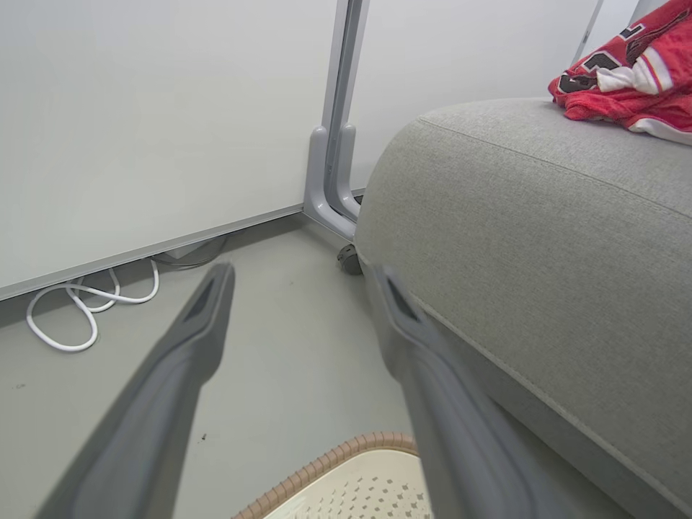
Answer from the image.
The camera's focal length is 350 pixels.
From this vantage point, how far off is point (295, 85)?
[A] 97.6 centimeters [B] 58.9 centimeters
B
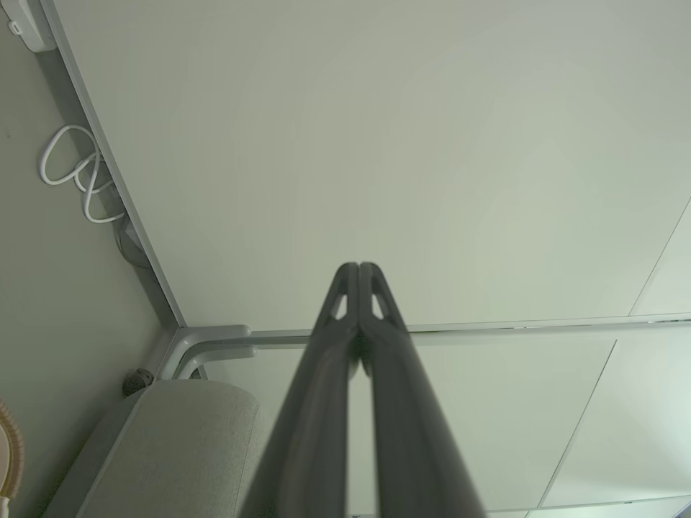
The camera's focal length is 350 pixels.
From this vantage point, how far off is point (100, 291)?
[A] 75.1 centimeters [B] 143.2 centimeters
A
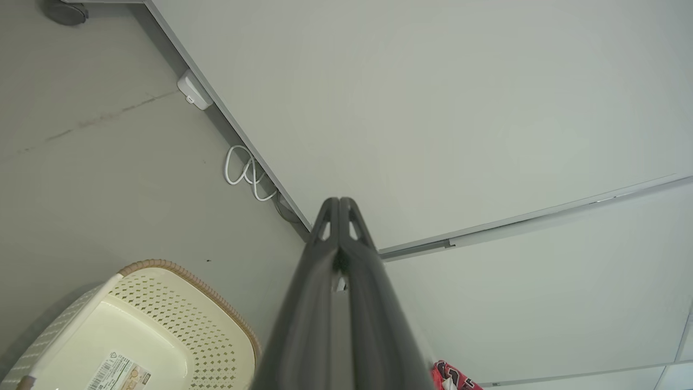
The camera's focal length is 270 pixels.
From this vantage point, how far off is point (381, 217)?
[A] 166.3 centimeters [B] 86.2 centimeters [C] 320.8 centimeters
B
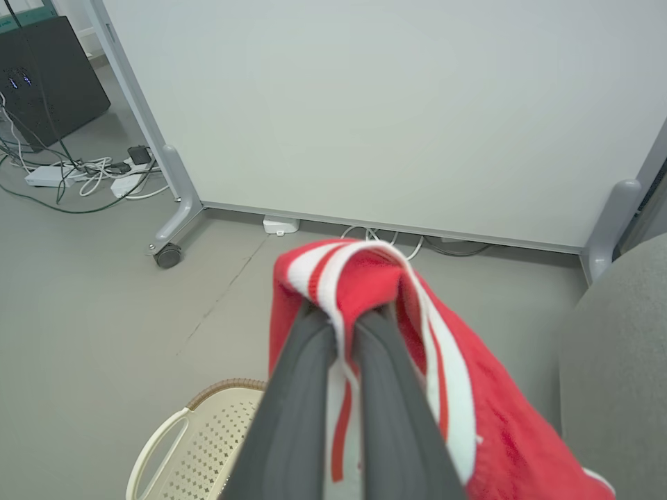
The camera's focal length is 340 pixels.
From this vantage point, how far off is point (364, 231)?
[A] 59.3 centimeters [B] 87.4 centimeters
B
